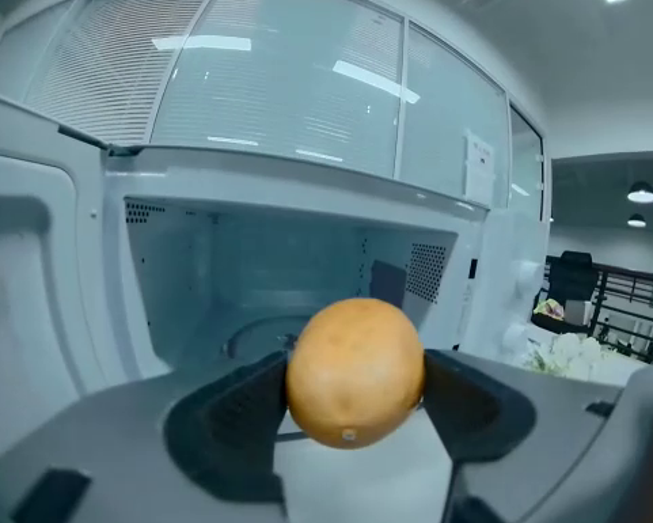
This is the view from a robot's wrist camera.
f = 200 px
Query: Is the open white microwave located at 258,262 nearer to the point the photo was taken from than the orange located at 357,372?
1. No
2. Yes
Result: 1
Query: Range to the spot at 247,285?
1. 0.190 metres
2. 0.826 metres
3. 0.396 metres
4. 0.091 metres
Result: 3
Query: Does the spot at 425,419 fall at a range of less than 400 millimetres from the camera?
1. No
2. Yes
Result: 2
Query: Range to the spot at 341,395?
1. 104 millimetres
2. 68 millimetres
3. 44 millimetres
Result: 2
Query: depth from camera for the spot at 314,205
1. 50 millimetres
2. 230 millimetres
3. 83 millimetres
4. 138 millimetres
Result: 4
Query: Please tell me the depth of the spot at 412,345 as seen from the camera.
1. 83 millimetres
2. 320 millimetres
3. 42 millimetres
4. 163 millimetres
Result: 1
